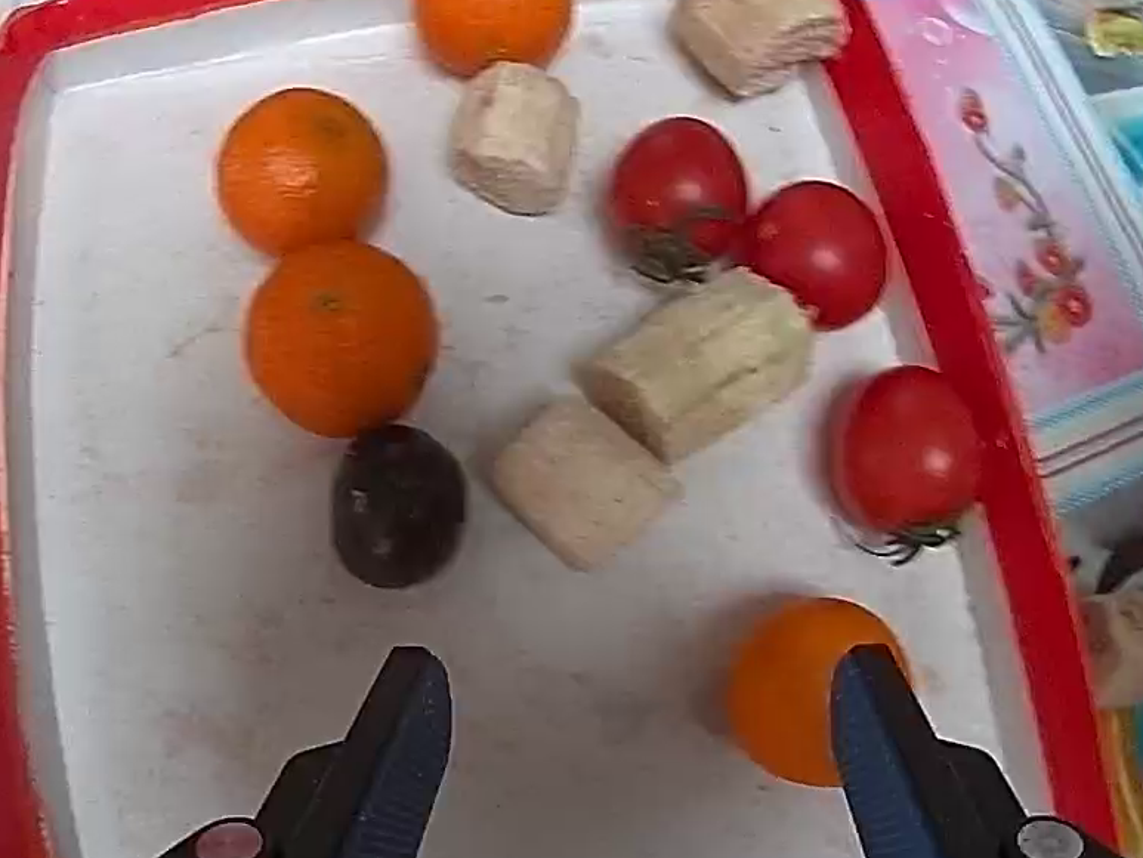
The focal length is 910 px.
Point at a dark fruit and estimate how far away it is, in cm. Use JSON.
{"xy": [399, 497], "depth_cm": 15.0}
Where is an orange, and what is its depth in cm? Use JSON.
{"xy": [342, 324], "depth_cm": 15.0}
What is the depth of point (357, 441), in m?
0.16
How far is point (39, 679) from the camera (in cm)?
14.8
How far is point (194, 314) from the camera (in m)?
0.18
